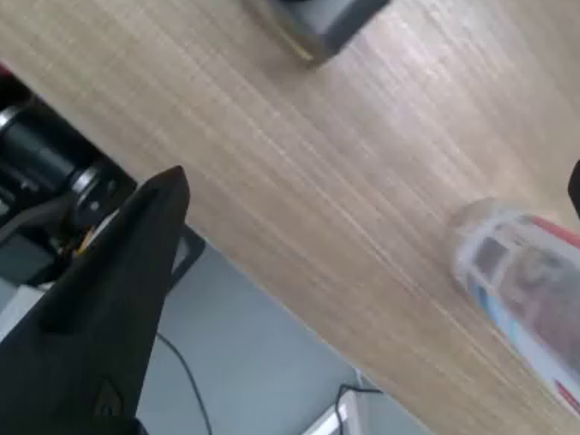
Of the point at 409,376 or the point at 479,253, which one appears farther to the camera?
the point at 409,376

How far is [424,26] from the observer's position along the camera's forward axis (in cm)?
25.4

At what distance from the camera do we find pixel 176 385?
1.153 metres

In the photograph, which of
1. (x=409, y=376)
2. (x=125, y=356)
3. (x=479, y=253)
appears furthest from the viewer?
(x=409, y=376)

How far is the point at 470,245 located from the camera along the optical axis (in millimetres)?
244

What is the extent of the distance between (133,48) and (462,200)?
19.8 cm

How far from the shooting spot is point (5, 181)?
74.0 centimetres

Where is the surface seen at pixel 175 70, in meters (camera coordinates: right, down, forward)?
(-0.060, -0.077, 0.260)

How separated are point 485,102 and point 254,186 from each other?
13.9cm

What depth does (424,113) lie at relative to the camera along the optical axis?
0.265m

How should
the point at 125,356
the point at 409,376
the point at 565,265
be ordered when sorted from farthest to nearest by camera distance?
the point at 409,376 → the point at 565,265 → the point at 125,356

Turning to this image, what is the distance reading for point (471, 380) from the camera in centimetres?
30.7

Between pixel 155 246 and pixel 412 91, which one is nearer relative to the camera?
pixel 155 246

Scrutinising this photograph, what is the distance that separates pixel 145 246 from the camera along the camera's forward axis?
10.0 cm

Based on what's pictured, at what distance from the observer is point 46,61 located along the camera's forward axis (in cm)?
25.5

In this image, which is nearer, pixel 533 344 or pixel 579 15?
pixel 533 344

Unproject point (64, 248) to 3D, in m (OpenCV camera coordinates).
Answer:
(-0.390, 0.052, 0.886)

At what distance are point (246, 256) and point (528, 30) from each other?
0.203 meters

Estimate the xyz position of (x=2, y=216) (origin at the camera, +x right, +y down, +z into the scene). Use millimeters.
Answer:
(-406, -2, 727)

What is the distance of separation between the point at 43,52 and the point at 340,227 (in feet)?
0.584

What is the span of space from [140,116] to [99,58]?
3.5cm

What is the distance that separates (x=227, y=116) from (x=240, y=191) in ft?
0.136

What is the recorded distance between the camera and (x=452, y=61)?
259 millimetres
